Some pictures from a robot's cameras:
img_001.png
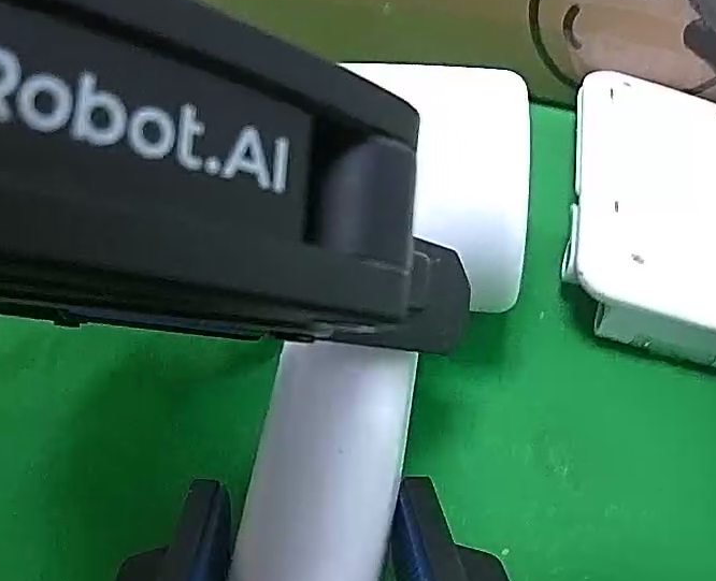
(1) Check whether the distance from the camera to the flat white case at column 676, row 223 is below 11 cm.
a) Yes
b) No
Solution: b
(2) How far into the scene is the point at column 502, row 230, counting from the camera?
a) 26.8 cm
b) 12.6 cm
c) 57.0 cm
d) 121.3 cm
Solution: b
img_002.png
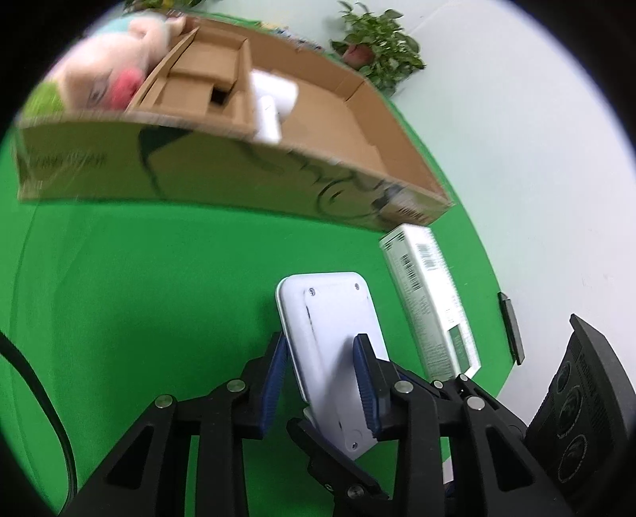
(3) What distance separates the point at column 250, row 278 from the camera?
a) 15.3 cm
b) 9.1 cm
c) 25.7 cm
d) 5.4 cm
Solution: a
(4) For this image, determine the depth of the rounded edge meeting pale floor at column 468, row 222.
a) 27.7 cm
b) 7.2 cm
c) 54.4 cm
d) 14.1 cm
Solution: c
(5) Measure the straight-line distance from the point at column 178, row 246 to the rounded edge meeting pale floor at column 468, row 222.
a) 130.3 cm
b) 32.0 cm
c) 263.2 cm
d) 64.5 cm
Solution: d
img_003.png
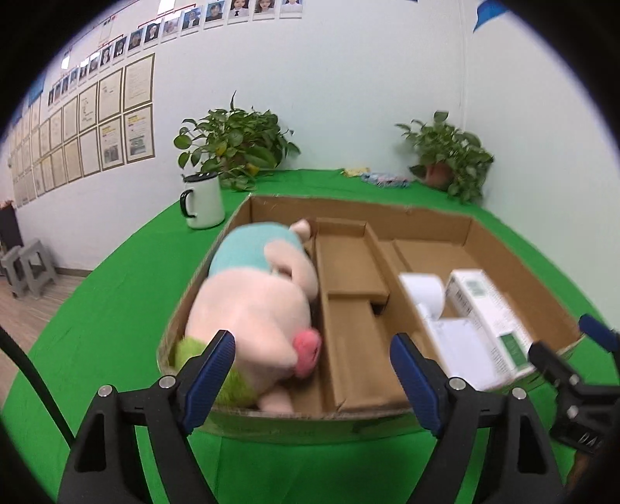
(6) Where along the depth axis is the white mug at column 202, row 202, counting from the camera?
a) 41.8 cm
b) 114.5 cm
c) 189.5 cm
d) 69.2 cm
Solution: a
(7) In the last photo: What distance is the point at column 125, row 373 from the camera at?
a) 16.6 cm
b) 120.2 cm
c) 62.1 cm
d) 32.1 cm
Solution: a
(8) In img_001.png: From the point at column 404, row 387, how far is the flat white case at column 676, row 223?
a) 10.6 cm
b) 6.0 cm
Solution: a
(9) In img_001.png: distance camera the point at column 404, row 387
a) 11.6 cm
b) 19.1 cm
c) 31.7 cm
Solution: a
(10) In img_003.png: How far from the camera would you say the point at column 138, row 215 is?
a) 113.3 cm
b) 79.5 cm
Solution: a
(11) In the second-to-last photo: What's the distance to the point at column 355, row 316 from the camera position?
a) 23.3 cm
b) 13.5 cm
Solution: b
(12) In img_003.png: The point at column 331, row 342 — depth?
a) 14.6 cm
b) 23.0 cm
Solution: a
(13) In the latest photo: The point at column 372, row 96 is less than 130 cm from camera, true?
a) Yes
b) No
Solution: a
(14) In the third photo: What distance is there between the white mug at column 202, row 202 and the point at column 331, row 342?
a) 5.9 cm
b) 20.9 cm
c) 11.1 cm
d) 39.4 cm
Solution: d
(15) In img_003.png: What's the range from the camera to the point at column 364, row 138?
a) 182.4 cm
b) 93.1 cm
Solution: b
